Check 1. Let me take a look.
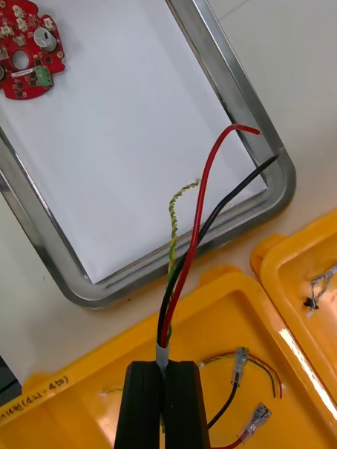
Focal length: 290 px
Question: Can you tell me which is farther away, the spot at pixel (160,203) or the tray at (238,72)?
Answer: spot at pixel (160,203)

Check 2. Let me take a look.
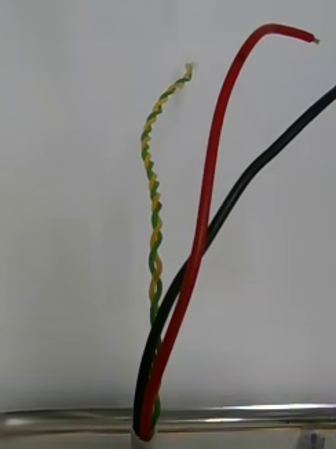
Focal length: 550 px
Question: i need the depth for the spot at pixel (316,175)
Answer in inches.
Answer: 8

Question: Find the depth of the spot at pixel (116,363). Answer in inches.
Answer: 9

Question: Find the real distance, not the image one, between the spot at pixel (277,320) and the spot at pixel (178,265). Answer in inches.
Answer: 2

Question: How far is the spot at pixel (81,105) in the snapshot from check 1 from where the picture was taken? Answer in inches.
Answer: 12

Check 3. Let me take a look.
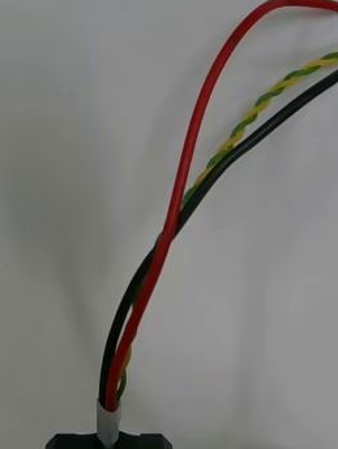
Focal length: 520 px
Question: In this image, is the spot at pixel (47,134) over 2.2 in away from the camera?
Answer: yes

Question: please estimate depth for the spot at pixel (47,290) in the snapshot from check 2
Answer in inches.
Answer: 8

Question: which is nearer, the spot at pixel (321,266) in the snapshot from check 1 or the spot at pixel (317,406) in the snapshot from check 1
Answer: spot at pixel (317,406) in the snapshot from check 1

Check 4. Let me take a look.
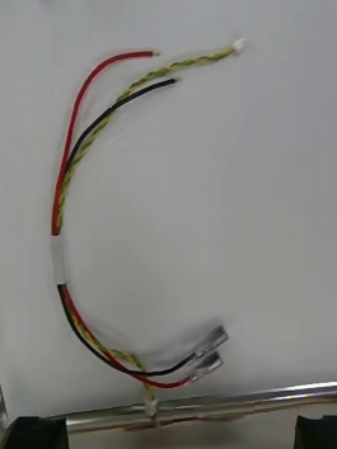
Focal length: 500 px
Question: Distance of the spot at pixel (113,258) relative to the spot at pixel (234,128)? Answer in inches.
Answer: 3

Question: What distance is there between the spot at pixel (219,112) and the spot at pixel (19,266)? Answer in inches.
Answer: 5

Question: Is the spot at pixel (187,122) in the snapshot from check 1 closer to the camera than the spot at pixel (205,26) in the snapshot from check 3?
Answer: no

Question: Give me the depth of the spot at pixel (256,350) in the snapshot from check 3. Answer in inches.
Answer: 6

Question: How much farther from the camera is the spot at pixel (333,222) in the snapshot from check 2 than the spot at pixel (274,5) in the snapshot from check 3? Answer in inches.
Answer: 4

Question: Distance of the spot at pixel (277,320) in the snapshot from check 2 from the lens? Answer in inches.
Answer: 9

